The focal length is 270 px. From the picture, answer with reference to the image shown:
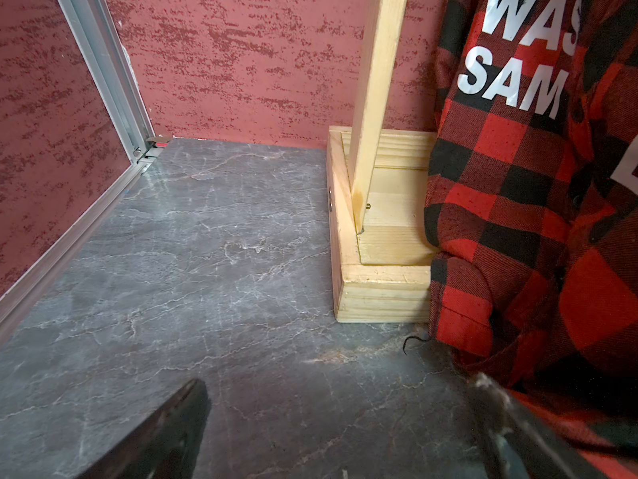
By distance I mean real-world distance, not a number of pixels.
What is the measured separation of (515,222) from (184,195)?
0.337 m

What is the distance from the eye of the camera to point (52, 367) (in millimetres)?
193

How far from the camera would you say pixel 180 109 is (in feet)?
1.363

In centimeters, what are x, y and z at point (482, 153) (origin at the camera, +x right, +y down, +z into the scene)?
(16.3, -8.0, 25.4)

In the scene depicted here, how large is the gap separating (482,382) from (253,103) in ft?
1.374

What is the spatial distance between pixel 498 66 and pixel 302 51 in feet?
0.772

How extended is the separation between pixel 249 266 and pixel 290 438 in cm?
13.5

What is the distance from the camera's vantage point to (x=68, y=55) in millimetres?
325

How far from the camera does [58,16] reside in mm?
310

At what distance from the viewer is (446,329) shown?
0.181m

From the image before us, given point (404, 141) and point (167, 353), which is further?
point (404, 141)

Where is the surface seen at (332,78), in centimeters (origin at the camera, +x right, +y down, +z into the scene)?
(2.0, -21.0, 37.3)

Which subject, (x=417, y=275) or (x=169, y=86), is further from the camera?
(x=169, y=86)

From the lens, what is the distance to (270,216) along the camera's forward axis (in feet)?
0.995

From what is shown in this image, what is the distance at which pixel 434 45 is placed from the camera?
1.100 feet

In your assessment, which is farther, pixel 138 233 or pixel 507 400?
pixel 138 233

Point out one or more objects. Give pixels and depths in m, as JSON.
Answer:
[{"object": "plaid hem", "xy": [580, 248], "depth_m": 0.142}]

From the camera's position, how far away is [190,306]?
8.87 inches
